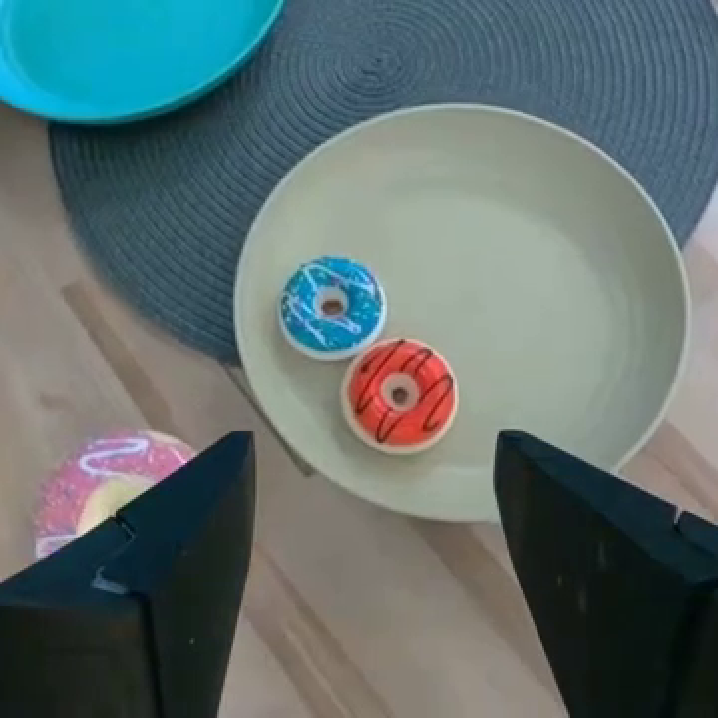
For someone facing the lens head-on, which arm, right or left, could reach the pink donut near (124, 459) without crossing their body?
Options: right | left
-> right
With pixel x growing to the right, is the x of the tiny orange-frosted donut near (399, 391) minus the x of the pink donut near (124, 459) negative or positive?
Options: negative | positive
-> positive
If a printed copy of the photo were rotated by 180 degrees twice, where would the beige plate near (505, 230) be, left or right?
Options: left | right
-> right
